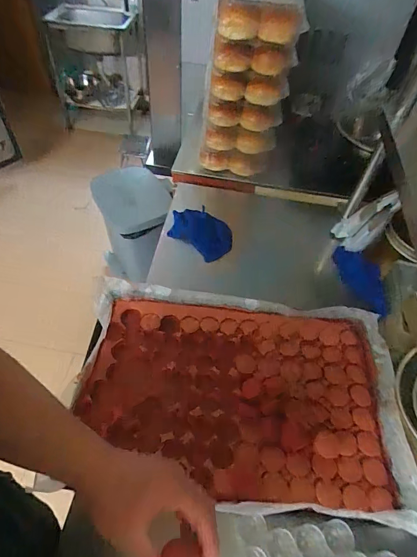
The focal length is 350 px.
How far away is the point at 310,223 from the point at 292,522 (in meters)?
0.81

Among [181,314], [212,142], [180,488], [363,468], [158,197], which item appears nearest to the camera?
[180,488]

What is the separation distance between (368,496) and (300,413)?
0.16 meters

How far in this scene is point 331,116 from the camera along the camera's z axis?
108.0 centimetres

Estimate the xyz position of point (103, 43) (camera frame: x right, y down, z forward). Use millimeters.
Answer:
(-617, -1377, 2022)

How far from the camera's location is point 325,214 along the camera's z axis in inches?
42.67

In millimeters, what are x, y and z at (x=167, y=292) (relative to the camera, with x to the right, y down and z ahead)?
(-93, 32, 793)

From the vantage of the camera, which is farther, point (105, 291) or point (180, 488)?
point (105, 291)

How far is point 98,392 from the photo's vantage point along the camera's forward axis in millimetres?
666

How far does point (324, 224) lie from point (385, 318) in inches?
15.23

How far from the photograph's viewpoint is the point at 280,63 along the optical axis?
2.947 ft

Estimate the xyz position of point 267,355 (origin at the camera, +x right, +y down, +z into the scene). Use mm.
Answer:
(123, 160, 740)

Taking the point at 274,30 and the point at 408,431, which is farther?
the point at 274,30

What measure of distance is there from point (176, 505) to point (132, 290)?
0.51 metres

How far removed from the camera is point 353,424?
66.9cm

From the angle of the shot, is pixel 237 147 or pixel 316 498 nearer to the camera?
pixel 316 498

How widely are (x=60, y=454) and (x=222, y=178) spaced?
934 mm

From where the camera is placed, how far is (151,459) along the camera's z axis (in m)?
0.37

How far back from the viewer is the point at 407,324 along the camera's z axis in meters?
0.78

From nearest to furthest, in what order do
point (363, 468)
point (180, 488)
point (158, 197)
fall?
point (180, 488) < point (363, 468) < point (158, 197)

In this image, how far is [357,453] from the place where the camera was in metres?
0.64

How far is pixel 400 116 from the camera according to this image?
2.677ft

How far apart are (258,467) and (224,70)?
897mm
